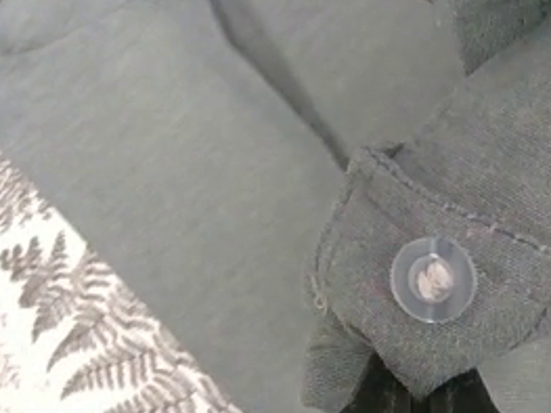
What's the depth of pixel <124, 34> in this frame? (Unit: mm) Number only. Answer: 327
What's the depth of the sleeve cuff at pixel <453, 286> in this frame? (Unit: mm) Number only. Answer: 117
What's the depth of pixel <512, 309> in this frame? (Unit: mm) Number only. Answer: 116
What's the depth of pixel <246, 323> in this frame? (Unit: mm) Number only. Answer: 316
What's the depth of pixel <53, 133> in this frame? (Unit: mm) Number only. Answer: 339
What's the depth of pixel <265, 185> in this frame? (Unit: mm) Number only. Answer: 312
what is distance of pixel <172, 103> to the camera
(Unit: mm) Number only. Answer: 322
